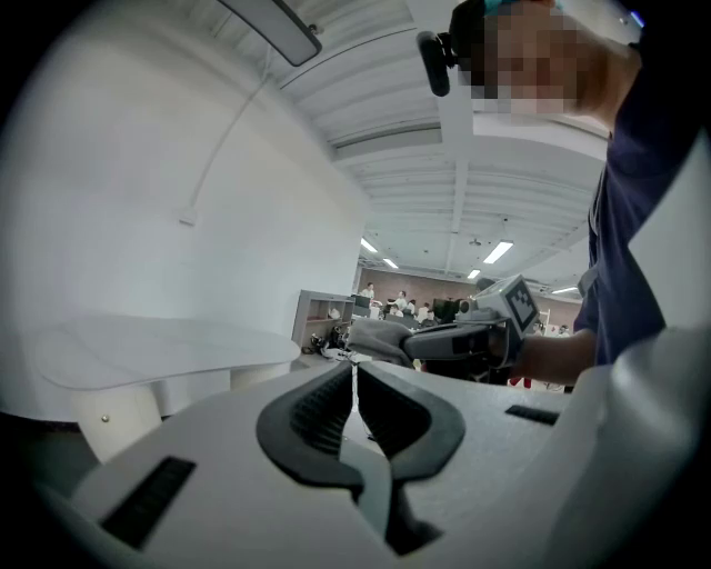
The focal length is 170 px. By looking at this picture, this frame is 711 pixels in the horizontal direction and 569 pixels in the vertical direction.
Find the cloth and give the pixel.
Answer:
(378, 338)

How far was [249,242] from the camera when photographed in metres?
1.006

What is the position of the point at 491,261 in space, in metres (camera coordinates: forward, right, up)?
(2.789, 2.683, 0.398)

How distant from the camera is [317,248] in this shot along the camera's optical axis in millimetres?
1593

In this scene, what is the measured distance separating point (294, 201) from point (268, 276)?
0.645m

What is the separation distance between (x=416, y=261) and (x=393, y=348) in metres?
4.507

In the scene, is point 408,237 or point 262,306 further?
point 408,237

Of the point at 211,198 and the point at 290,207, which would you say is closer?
the point at 211,198

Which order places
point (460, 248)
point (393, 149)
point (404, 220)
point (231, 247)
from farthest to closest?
1. point (460, 248)
2. point (404, 220)
3. point (393, 149)
4. point (231, 247)

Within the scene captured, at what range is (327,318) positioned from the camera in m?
1.723

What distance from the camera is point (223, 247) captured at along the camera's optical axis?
2.836ft

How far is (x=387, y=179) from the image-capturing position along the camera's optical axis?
1.889m

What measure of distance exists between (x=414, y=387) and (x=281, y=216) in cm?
138.5

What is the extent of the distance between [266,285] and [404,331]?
1.216m

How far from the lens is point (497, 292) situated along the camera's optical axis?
171mm

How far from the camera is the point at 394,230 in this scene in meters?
3.377

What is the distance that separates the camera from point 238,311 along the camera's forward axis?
100.0 centimetres

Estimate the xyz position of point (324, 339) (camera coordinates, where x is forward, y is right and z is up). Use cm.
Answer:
(173.6, -33.4, -62.2)
